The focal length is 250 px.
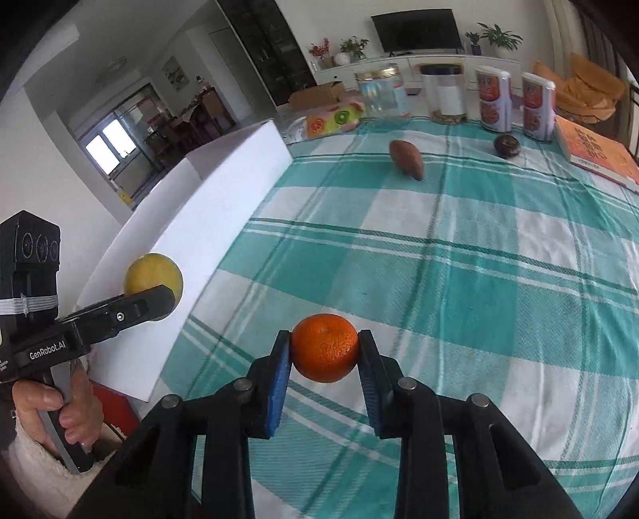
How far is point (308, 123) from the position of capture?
468mm

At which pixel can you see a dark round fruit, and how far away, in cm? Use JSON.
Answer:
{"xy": [506, 145], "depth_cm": 24.8}

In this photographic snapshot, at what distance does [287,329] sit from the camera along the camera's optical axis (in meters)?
0.233

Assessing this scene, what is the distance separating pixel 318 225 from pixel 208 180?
0.165 meters

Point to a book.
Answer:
[595, 153]

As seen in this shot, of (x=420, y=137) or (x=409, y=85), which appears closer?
(x=420, y=137)

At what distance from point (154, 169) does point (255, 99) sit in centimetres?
263.0

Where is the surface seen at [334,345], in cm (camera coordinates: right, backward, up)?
(0.5, -10.1, -3.0)

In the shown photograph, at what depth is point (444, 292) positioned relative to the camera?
0.196m

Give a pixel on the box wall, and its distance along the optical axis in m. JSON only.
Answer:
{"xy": [224, 215], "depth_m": 0.331}

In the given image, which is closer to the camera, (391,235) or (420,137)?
(391,235)

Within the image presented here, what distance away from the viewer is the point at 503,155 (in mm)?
256

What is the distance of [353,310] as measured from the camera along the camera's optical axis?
21.9cm

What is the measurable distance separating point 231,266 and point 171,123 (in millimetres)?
4683

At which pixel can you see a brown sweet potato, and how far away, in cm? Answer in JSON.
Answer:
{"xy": [406, 159], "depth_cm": 28.4}

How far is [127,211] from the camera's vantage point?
245.1 centimetres

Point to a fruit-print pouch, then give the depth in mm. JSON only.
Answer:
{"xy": [332, 119], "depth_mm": 441}

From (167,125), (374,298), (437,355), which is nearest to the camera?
(437,355)

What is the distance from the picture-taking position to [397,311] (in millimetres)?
202

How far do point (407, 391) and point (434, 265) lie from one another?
16.8 centimetres

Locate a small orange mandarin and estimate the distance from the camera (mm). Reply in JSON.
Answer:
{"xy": [324, 346], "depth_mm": 101}

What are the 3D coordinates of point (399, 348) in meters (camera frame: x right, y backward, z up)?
(0.061, -0.183, -0.058)

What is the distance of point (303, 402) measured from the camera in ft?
0.602
